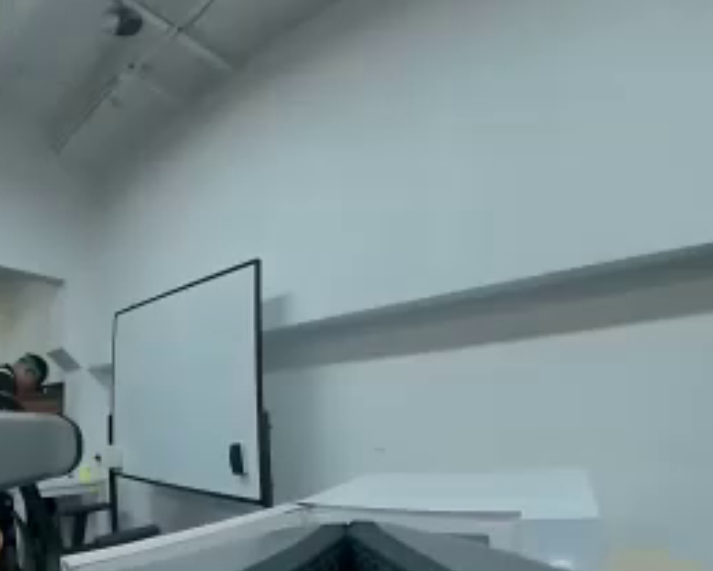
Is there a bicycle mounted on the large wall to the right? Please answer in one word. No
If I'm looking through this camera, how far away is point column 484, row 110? In camera coordinates, point column 484, row 110 has a depth of 130 centimetres.
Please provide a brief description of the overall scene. The photo shows a room with tall, pale walls, a long ledge running along one wall, and a sloping view of the ceiling. A blank whiteboard with a black frame stands left of centre, and a person's head is partly visible at the far left. Pale and dark objects occupy the lower foreground.
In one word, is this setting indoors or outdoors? Indoors
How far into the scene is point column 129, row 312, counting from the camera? Relative to the camera, point column 129, row 312 sits at a depth of 206 centimetres.
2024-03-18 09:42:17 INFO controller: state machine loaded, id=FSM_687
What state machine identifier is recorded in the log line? The recorded state machine identifier is FSM_687.
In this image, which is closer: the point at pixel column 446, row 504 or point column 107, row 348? In the depth comparison of the point at pixel column 446, row 504 and point column 107, row 348, the closer one is the point at pixel column 446, row 504.
